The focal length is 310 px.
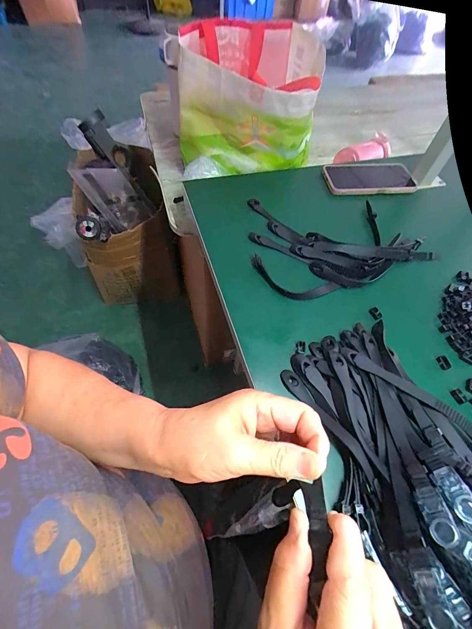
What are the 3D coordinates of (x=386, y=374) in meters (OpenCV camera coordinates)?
(0.169, 0.068, 0.343)

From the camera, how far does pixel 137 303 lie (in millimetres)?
1272

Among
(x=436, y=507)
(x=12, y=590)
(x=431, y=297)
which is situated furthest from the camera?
(x=431, y=297)

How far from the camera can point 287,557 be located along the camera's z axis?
18.0 centimetres

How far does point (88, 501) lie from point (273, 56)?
841 millimetres

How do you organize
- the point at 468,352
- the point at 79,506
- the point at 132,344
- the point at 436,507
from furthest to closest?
the point at 132,344 > the point at 468,352 > the point at 436,507 > the point at 79,506

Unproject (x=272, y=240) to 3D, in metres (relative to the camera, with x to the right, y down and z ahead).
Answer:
(0.056, -0.115, 0.473)

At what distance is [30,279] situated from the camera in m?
1.414

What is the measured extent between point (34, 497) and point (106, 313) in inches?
46.40

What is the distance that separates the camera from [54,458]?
21.8cm

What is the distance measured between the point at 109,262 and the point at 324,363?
883 millimetres

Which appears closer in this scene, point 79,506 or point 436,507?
point 79,506

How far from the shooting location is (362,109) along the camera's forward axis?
964mm

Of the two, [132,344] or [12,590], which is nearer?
[12,590]

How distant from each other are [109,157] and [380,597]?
4.620ft

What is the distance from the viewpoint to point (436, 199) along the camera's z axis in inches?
25.53

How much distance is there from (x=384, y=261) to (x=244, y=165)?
336mm

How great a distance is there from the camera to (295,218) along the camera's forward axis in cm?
60.3

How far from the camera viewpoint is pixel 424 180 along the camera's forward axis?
59.3 cm

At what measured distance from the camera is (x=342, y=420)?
12.62 inches

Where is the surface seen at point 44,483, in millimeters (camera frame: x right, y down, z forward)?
(-125, 110, 199)

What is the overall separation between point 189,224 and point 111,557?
539 mm
